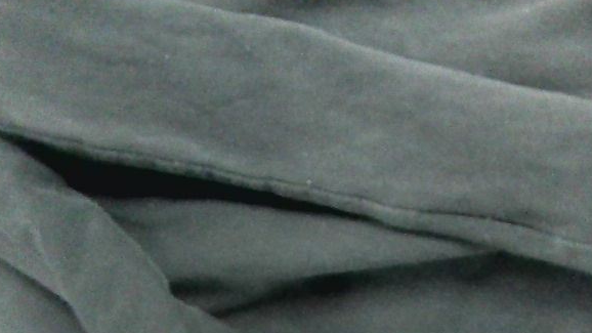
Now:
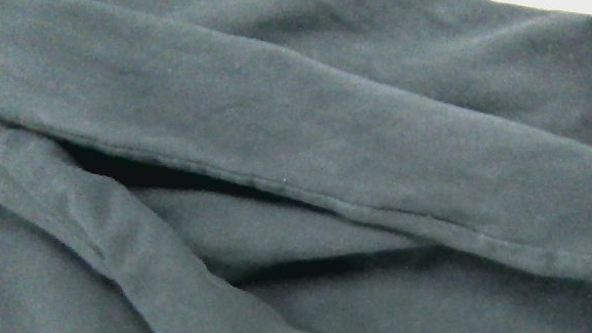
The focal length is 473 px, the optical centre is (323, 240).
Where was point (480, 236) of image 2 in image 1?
[556, 240]
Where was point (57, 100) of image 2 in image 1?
[34, 98]
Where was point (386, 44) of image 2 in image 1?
[419, 19]
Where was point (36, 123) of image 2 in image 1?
[7, 124]
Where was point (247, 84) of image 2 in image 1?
[260, 69]
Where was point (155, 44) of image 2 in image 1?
[148, 27]
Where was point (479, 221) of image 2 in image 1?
[555, 223]
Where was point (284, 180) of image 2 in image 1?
[308, 182]
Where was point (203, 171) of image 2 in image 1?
[209, 175]
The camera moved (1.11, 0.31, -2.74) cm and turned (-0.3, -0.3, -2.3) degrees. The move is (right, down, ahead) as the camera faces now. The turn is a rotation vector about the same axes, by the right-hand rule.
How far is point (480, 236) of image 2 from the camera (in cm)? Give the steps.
Same point in image 1: (556, 240)
Lens distortion: small
Without the rotation = (556, 240) rotated by (0.3, 0.3, 2.3) degrees = (559, 247)
Disparity in x = 559 - 480 = 79 px
Pixels from centre = 559 - 323 = 236 px
Depth = (focal length * move right - pixels from centre * move ahead) / disparity = (473 * 1.11 - 236 * (-2.74)) / 79 = (525.03 - (-646.64)) / 79 = 1171.67 / 79 = 14.8 cm
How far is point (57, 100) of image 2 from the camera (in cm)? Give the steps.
Same point in image 1: (34, 98)
Lens distortion: small
Without the rotation = (34, 98) rotated by (0.3, 0.3, 2.3) degrees = (43, 84)
Disparity in y = 84 - 100 = -16 px
Pixels from centre = 84 - 240 = -156 px
Depth = (focal length * move down - pixels from centre * move ahead) / disparity = (473 * 0.31 - (-156) * (-2.74)) / (-16) = (146.63 - 427.44) / (-16) = -280.81 / (-16) = 17.6 cm
